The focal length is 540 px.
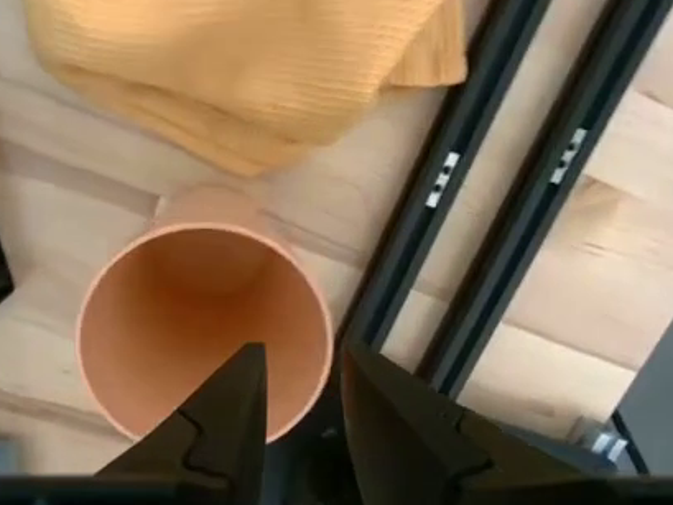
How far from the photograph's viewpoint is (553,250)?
31.7cm

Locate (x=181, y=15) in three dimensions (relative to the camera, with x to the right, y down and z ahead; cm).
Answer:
(-6.3, -9.6, 21.3)

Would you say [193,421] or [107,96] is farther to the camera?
[107,96]

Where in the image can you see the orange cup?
[204, 328]

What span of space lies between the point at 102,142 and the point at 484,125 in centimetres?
18.7

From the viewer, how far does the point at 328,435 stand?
28.2 centimetres

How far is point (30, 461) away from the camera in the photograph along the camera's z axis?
0.290 m

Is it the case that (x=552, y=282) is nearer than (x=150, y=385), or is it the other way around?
(x=150, y=385)

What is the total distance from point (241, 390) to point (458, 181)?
22.2 centimetres

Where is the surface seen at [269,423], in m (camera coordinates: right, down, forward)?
(-0.022, 0.056, 0.172)

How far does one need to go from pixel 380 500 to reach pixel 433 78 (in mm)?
223

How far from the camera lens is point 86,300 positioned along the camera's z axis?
0.144m

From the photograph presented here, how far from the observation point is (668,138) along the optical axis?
31.3 cm

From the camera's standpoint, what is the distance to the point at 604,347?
1.130 feet

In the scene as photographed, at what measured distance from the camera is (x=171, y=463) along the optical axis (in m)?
0.058

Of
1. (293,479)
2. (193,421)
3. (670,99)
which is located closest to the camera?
(193,421)

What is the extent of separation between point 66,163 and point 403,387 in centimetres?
23.0

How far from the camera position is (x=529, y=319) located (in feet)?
1.074
